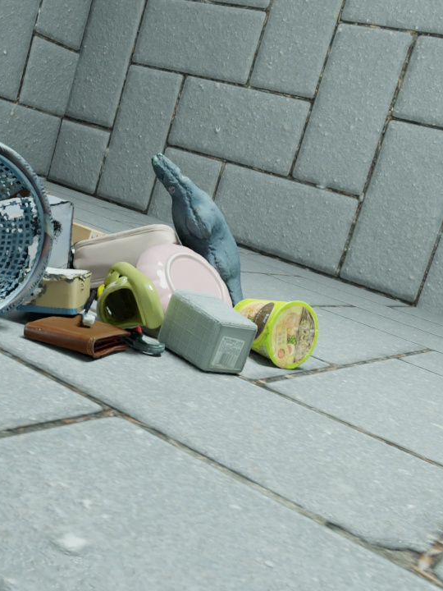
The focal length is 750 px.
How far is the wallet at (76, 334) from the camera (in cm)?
99.5
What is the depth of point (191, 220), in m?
1.303
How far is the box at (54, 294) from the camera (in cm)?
110.0
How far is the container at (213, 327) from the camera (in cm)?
109.3
